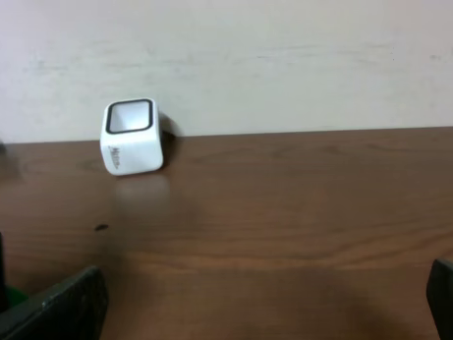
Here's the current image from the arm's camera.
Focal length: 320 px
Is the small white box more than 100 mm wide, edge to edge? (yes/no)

no

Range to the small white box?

471 mm

